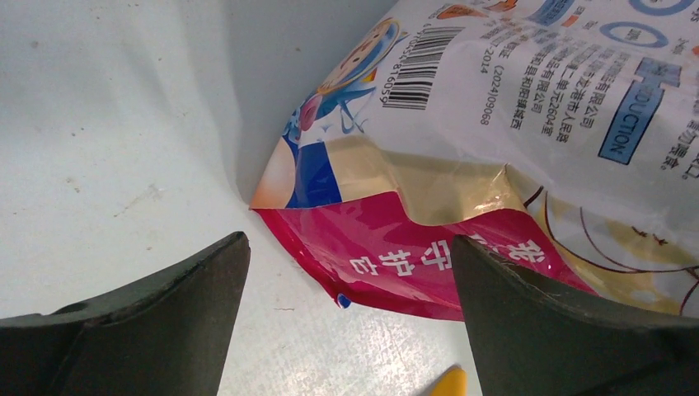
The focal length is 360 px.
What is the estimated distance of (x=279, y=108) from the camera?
8.18 inches

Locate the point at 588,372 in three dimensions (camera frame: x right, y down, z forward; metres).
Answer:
(0.043, 0.031, 0.063)

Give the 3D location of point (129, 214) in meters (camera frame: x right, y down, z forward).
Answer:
(-0.106, 0.007, 0.168)

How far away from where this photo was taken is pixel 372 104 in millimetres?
140

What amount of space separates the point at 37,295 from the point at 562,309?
0.196 metres

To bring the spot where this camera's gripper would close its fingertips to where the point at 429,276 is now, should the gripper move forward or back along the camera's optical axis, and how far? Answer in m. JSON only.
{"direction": "forward", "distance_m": 0.019}

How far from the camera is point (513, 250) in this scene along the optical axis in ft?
0.461

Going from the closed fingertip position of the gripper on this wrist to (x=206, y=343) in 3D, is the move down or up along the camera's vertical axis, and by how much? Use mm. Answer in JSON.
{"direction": "down", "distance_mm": 27}

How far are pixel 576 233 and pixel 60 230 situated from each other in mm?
203

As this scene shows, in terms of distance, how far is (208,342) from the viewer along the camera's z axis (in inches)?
4.33

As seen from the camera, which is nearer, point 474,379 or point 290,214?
point 290,214

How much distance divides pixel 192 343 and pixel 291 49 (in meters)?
0.168

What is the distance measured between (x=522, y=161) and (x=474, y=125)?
0.064 ft

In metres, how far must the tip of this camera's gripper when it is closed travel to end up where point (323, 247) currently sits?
0.042

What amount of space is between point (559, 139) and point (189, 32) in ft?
0.556

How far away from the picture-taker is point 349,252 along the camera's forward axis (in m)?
0.180

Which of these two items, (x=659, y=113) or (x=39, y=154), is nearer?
(x=659, y=113)

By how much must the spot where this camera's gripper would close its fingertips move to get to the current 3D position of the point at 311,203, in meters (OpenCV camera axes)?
(-0.017, -0.016, 0.020)

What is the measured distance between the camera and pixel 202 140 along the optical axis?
7.24 inches

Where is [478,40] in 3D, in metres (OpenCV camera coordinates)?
(0.044, -0.055, 0.122)

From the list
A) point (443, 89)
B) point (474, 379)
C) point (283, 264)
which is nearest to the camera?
point (443, 89)

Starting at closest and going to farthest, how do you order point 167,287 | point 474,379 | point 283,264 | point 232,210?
1. point 167,287
2. point 232,210
3. point 283,264
4. point 474,379

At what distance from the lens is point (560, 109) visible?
4.23 inches

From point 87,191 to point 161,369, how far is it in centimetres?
11.2

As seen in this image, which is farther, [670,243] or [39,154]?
[39,154]

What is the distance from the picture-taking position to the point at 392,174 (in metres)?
0.139

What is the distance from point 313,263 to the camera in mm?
224
